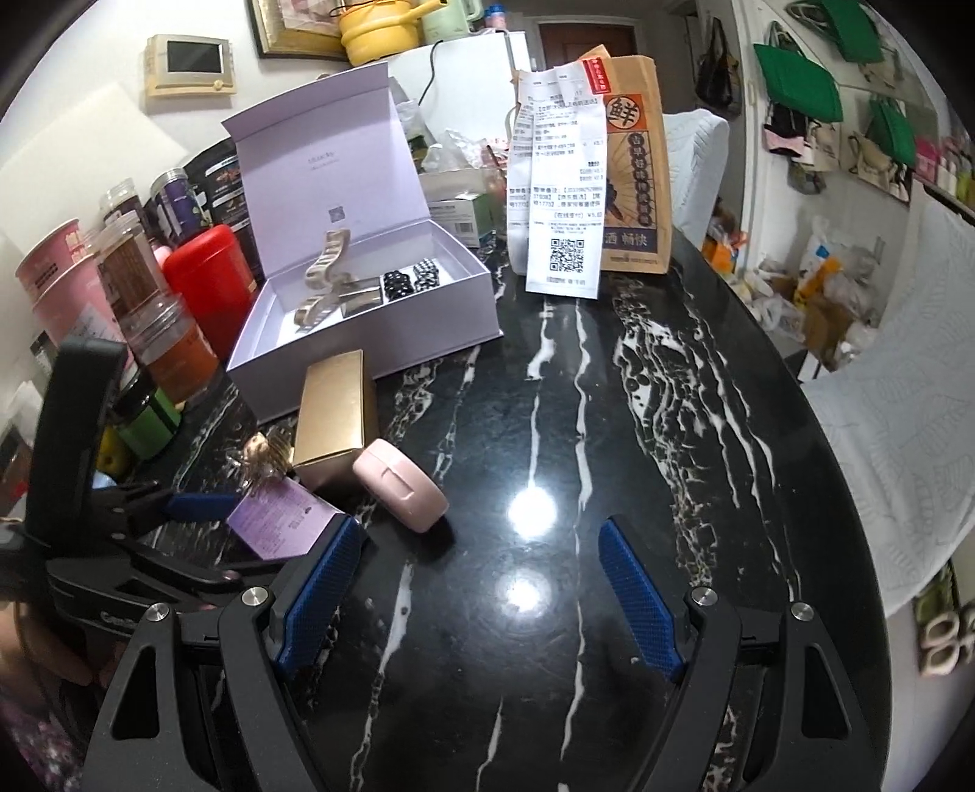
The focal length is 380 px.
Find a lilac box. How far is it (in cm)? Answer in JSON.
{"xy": [323, 152], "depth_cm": 36.4}
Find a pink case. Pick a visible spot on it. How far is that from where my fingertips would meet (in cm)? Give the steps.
Where the fingertips would meet: at (483, 519), depth ≈ 12.9 cm
Pink case: at (384, 468), depth ≈ 16.2 cm
Ahead = object depth - fingertip depth = 16.2 - 12.9 = 3.3 cm
Right of the fingertips ≈ -4.4 cm
Down from the fingertips ≈ -1.3 cm
Total distance = sqrt(ahead^2 + right^2 + down^2) = sqrt(3.3^2 + (-4.4)^2 + (-1.3)^2) = 5.7 cm
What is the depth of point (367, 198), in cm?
39.7
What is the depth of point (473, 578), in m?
0.169
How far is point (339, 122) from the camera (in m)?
0.355
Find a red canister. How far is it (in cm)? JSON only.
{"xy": [208, 270], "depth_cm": 30.8}
